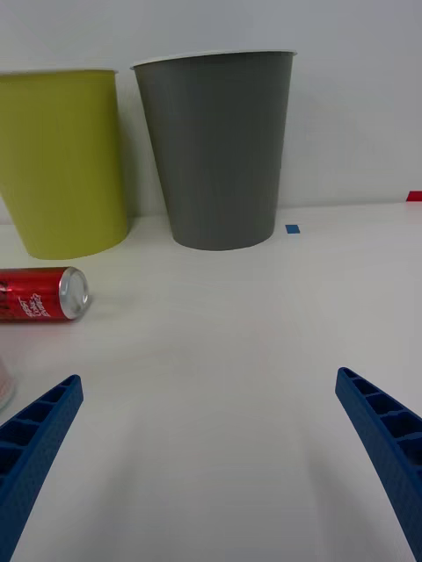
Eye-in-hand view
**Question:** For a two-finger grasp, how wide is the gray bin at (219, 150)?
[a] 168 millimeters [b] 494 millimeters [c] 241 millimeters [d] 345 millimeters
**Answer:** a

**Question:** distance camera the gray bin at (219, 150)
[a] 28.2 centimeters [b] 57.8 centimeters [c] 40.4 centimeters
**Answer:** c

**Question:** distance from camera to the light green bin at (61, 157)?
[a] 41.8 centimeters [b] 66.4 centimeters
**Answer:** a

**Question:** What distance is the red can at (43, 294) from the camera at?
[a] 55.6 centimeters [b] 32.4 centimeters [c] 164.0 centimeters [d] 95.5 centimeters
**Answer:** b

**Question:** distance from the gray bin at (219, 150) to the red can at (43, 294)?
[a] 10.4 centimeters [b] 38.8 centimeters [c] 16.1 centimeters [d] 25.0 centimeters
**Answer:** d

